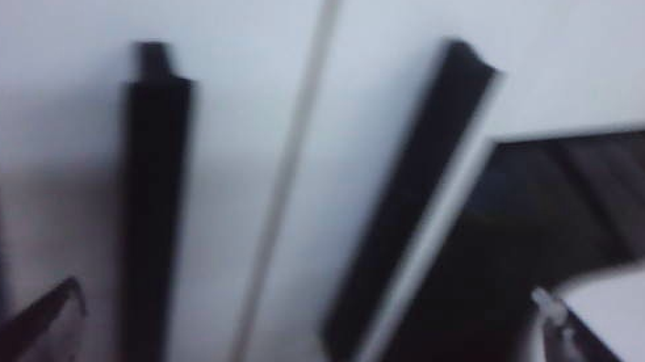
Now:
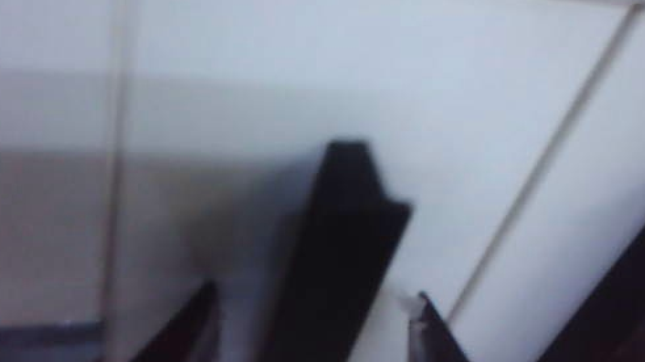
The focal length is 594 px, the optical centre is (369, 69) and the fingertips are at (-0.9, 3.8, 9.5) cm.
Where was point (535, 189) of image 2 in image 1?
[320, 73]
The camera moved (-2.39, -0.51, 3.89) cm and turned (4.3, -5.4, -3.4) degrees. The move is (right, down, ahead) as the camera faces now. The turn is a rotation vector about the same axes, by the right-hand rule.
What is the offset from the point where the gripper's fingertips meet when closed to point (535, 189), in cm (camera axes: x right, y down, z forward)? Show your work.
In image 1: (320, 73)
Lens distortion: small
With the camera's turn undone = (320, 73) rotated by (-4.3, 5.4, 3.4) degrees = (375, 116)
Shift in x = 375 - 535 = -160 px
Pixels from centre = 375 - 369 = 6 px
Depth = (focal length × move right - pixels from centre × move ahead) / shift = (594 × (-2.39) - 6 × 3.89) / (-160) = (-1419.66 - 23.34) / (-160) = -1443 / (-160) = 9.0 cm
Right of the camera = (x - centre x) × depth / focal length = (535 - 369) × 9.0 / 594 = 2.5 cm
Down from the camera = (y - centre y) × depth / focal length = (189 - 69) × 9.0 / 594 = 1.8 cm
From the fingertips = (right, down, depth) - fingertips = (2.5, 1.8, 9.0) - (-0.9, 3.8, 9.5) = (3.4, -2.0, -0.5) cm
Between the fingers? no
